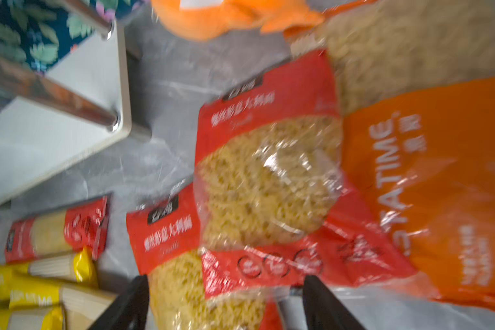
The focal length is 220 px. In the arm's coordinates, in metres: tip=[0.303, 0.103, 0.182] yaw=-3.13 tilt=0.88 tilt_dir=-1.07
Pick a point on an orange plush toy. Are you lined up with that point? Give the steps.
Orange plush toy: at (204, 5)
Where the gripper would land, going straight down: (281, 258)
Gap right in the image ≈ -0.067 m
Gap up in the image ≈ 0.264 m
Image right, in the arm's axes = (cos(yaw), sin(yaw)) = (cos(-3.13), sin(-3.13)) = (-1.000, -0.012)
Image up, in the arm's axes = (-sin(yaw), cos(yaw)) = (0.012, -1.000)
Move = gap right × image right + gap up × image up = -0.067 × (-1.000, -0.012) + 0.264 × (0.012, -1.000) = (0.070, -0.263) m
Goal = tip + move = (0.303, 0.103) + (0.070, -0.263) = (0.373, -0.160) m
Length of the move = √(0.070² + (-0.263)²) = 0.272 m
Lined up (within 0.02 m)? 0.272 ≥ 0.02, so no
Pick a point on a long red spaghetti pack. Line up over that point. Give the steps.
Long red spaghetti pack: at (288, 221)
Where the gripper would land, going straight down: (281, 258)
Gap right in the image ≈ 0.007 m
Gap up in the image ≈ 0.028 m
Image right, in the arm's axes = (cos(yaw), sin(yaw)) = (cos(-3.13), sin(-3.13)) = (-1.000, -0.012)
Image up, in the arm's axes = (-sin(yaw), cos(yaw)) = (0.012, -1.000)
Move = gap right × image right + gap up × image up = 0.007 × (-1.000, -0.012) + 0.028 × (0.012, -1.000) = (-0.007, -0.028) m
Goal = tip + move = (0.303, 0.103) + (-0.007, -0.028) = (0.296, 0.075) m
Length of the move = √((-0.007)² + (-0.028)²) = 0.029 m
Lined up already (within 0.02 m)? 0.029 ≥ 0.02, so no
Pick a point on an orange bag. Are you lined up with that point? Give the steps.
Orange bag: at (432, 145)
Where the gripper would land, going straight down: (281, 258)
Gap right in the image ≈ 0.112 m
Gap up in the image ≈ 0.076 m
Image right, in the arm's axes = (cos(yaw), sin(yaw)) = (cos(-3.13), sin(-3.13)) = (-1.000, -0.012)
Image up, in the arm's axes = (-sin(yaw), cos(yaw)) = (0.012, -1.000)
Move = gap right × image right + gap up × image up = 0.112 × (-1.000, -0.012) + 0.076 × (0.012, -1.000) = (-0.111, -0.077) m
Goal = tip + move = (0.303, 0.103) + (-0.111, -0.077) = (0.192, 0.026) m
Length of the move = √((-0.111)² + (-0.077)²) = 0.135 m
Lined up (within 0.02 m)? 0.135 ≥ 0.02, so no
